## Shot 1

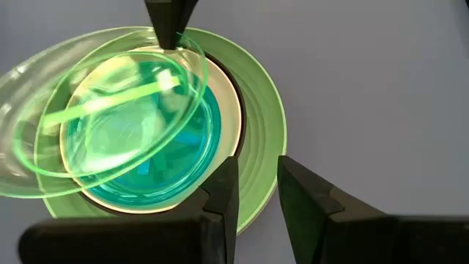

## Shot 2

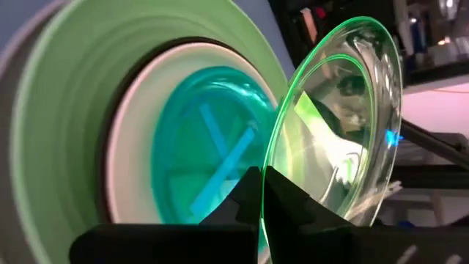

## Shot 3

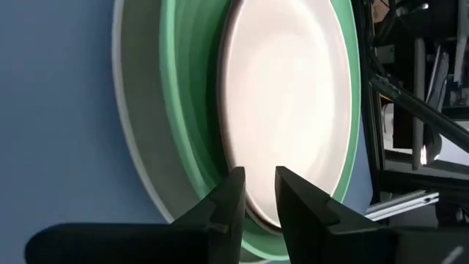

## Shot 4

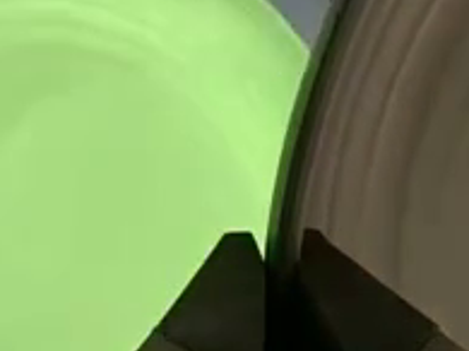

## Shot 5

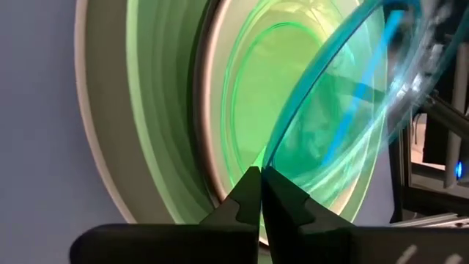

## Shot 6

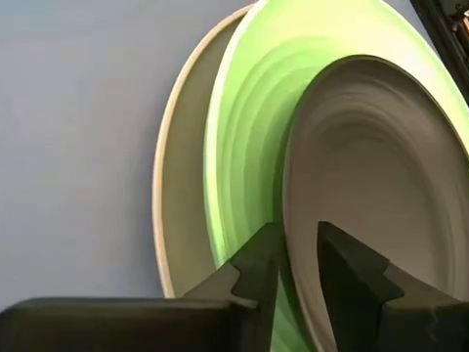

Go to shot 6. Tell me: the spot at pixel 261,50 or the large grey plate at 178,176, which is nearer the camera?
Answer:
The large grey plate at 178,176.
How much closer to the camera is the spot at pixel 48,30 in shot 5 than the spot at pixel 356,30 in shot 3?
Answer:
27.3 centimeters.
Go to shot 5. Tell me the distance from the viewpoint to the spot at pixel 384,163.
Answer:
38.3 centimeters.
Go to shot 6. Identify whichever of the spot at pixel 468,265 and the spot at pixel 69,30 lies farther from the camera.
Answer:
The spot at pixel 468,265.
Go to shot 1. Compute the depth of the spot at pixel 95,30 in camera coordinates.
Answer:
35.7 centimeters.
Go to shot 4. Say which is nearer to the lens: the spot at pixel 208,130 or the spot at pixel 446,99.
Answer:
The spot at pixel 446,99.
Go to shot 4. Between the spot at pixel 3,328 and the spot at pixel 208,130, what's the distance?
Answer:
11.1 centimeters.
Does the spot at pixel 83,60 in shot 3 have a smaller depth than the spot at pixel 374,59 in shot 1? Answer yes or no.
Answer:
Yes.
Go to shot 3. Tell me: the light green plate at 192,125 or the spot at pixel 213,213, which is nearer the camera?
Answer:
The spot at pixel 213,213.
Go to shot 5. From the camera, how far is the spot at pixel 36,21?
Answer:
8.4 centimeters.
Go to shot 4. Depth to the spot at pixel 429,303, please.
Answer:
12.5 centimeters.
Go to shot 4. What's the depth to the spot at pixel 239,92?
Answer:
30.0 centimeters.
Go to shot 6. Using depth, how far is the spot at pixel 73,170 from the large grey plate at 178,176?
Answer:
3.6 centimeters.
